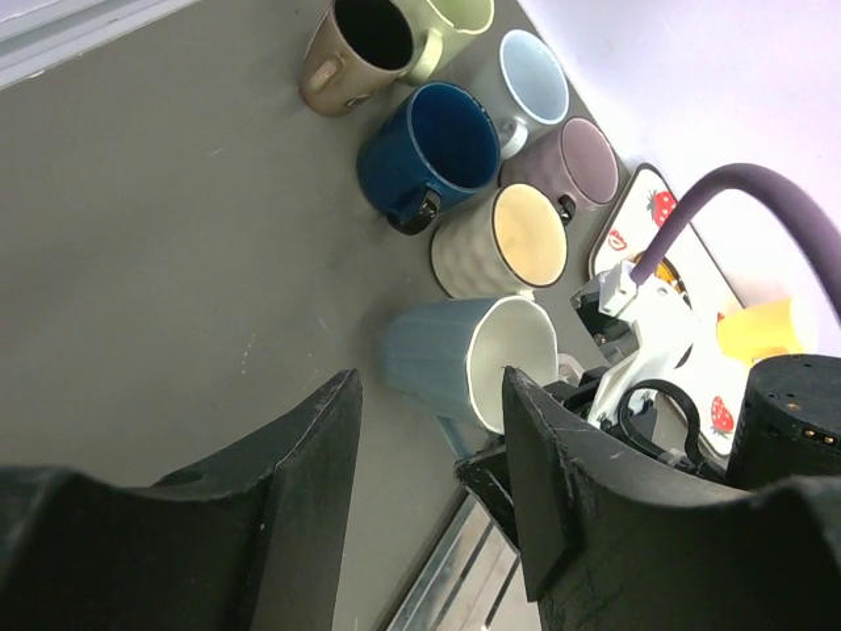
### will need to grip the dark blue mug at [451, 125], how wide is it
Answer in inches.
3.2

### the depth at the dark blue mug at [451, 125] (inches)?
16.7

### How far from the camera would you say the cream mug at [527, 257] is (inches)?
18.0

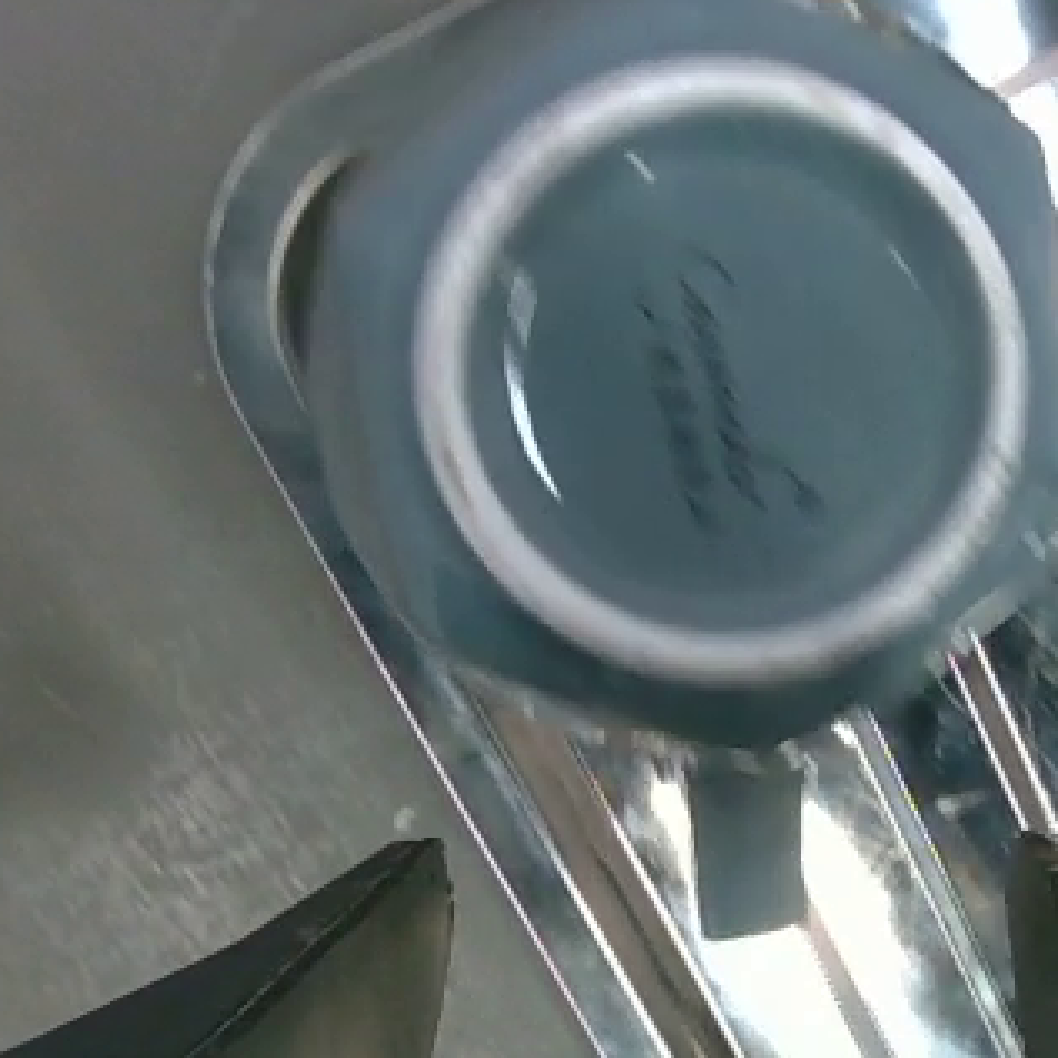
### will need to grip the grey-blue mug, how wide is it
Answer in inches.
2.4

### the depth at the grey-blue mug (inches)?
4.0

